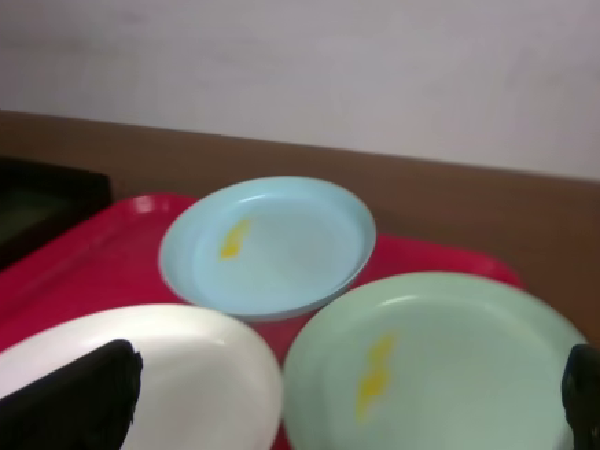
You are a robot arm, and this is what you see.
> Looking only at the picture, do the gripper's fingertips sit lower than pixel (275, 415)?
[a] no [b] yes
a
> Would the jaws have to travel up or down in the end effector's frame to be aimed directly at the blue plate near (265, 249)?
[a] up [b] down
b
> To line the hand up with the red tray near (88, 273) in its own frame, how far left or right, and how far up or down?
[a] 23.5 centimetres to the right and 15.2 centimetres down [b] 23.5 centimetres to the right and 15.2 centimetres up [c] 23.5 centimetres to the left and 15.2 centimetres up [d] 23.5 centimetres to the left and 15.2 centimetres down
d
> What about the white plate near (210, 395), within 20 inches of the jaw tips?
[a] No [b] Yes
b
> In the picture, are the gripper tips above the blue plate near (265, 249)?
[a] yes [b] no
b
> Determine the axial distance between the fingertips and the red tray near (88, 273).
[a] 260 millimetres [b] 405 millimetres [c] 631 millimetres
a
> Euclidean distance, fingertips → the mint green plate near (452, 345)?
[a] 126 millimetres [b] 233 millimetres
b
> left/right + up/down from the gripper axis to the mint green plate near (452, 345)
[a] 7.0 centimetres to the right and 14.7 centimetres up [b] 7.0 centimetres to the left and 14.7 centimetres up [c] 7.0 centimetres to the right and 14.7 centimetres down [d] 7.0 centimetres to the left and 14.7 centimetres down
c
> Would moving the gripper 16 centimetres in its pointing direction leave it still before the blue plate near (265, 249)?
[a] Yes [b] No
a
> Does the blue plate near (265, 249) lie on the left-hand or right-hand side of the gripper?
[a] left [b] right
a
